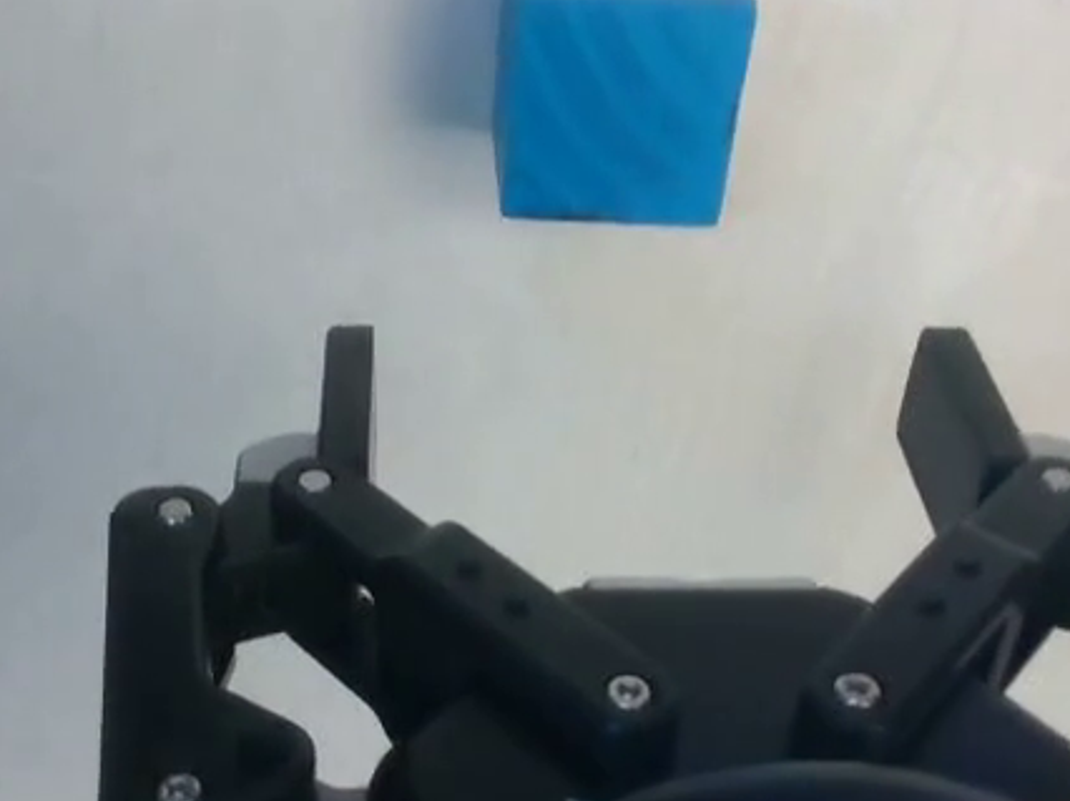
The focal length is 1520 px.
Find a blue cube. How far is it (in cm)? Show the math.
Position in the image: (624, 43)
Opposite edges: (499, 78), (742, 89)
Size in pixels = √((742 − 499)² + (89 − 78)²) = 243 px
Actual size ≈ 5.1 cm
Distance from the camera = focal length × actual size ÷ size in pixels = 1520 × 5.1 ÷ 243 = 31.9 cm
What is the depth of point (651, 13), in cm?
31.4
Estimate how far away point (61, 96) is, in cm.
37.4
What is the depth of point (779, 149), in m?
0.384
